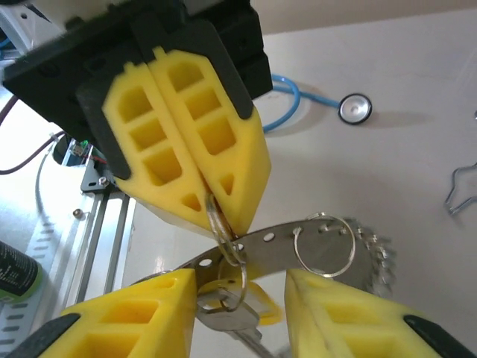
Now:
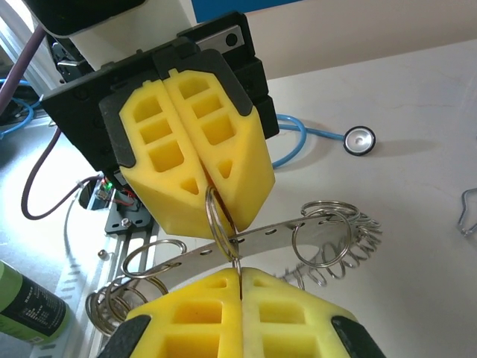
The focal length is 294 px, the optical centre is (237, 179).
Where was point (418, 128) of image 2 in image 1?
[416, 100]
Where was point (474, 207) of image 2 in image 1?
[463, 186]
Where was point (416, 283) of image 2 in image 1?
[398, 258]
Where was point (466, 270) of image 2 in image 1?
[448, 248]
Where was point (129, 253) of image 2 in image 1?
[106, 214]
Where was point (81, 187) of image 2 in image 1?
[55, 140]
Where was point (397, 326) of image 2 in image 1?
hidden
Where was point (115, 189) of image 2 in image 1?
[92, 146]
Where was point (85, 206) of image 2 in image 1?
[59, 162]
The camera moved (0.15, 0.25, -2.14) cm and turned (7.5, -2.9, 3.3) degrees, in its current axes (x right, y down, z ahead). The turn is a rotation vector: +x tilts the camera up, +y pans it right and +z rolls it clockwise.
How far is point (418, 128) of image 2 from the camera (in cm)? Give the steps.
Match in image 1: (416, 100)
Lens distortion: small
Corrected for the turn = (416, 100) rotated by (-7.5, 2.9, -3.3) degrees = (428, 128)
Shift in x = 428 - 418 = 10 px
Pixels from centre = 428 - 237 = 191 px
Depth = (focal length · move right - pixels from centre · move ahead) / shift = (294 · 0.15 - 191 · (-2.14)) / 10 = (44.1 - (-408.74)) / 10 = 452.84 / 10 = 45.3 cm
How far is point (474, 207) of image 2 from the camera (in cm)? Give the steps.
Match in image 1: (463, 186)
Lens distortion: small
Corrected for the turn = (463, 186) rotated by (-7.5, 2.9, -3.3) degrees = (491, 212)
Shift in x = 491 - 474 = 17 px
Pixels from centre = 491 - 237 = 254 px
Depth = (focal length · move right - pixels from centre · move ahead) / shift = (294 · 0.15 - 254 · (-2.14)) / 17 = (44.1 - (-543.56)) / 17 = 587.66 / 17 = 34.6 cm
